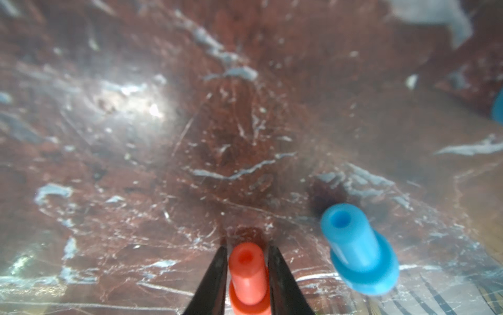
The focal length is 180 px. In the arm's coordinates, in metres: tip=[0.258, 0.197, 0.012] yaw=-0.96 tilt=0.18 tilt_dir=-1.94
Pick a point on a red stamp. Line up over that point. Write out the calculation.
Red stamp: at (246, 272)
Where the gripper would land: (248, 255)
Offset right in the image ≈ -0.003 m
Offset up in the image ≈ 0.007 m (as if seen from straight overhead; perspective puts the point's pixel below the landing spot)
Image right, in the arm's axes = (cos(yaw), sin(yaw)) = (cos(-0.96), sin(-0.96)) = (0.574, -0.819)
Image up, in the arm's axes = (-sin(yaw), cos(yaw)) = (0.819, 0.574)
Move = offset right × image right + offset up × image up = -0.003 × (0.574, -0.819) + 0.007 × (0.819, 0.574) = (0.004, 0.006) m
Goal = tip + move = (0.258, 0.197) + (0.004, 0.006) = (0.262, 0.203) m
Length of the move = √(0.004² + 0.006²) = 0.007 m
Lined up already (within 0.02 m)? 0.007 < 0.02, so yes
